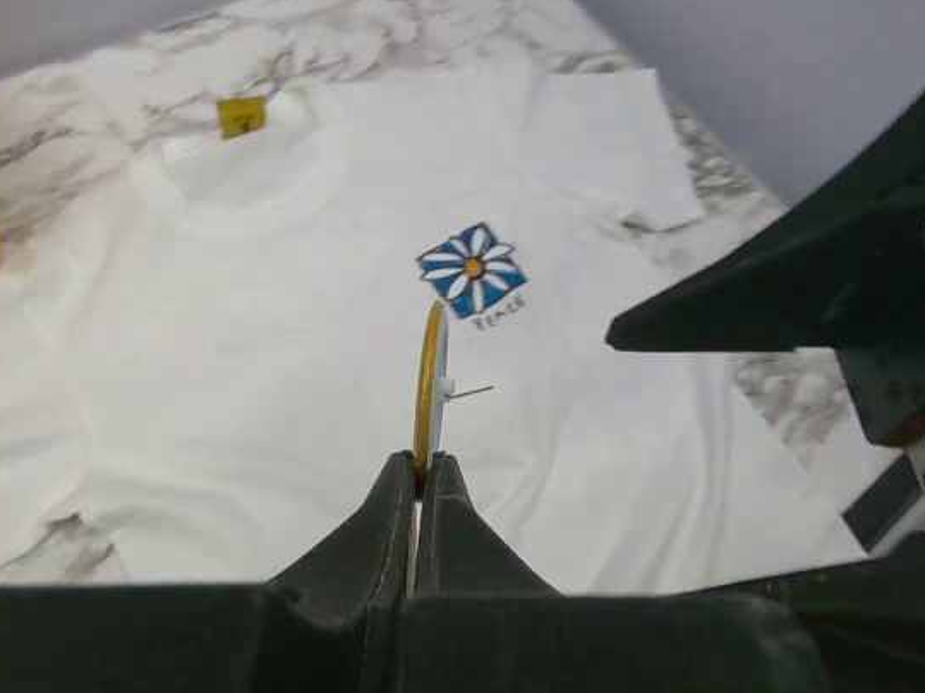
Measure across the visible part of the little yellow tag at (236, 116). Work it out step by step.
Actual span ≈ 3.6 cm
Opposite edges: (220, 119), (264, 113)
Apparent span = √((264 - 220)² + (119 - 113)²) = 44 px
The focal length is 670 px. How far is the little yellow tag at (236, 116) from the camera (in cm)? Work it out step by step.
Depth = focal length · actual span / apparent span = 670 · 3.6 / 44 = 54.8 cm
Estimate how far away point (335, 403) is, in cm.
50.1
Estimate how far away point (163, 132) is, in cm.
57.2
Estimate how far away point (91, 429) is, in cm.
46.3
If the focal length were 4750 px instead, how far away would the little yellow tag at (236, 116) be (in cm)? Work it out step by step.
Depth = focal length · actual span / apparent span = 4750 · 3.6 / 44 = 388.6 cm
